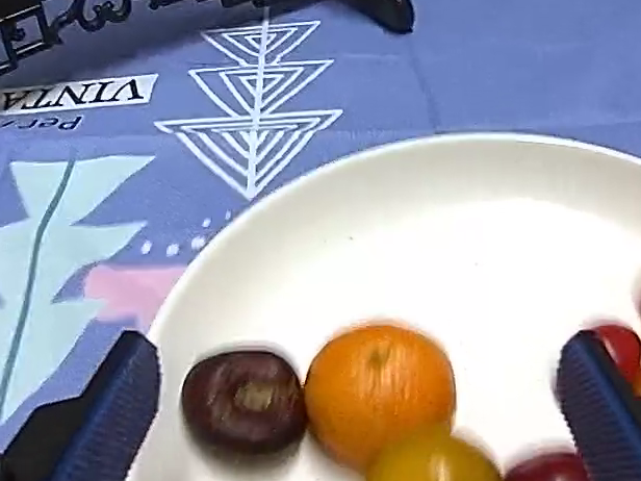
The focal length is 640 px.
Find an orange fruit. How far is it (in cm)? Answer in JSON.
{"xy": [380, 383], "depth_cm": 17.4}
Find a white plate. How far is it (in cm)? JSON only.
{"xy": [484, 242], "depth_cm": 26.3}
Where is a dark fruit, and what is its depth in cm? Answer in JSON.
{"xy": [241, 397], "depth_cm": 18.6}
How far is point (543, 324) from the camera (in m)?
0.234
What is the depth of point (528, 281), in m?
0.249
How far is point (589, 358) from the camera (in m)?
0.105
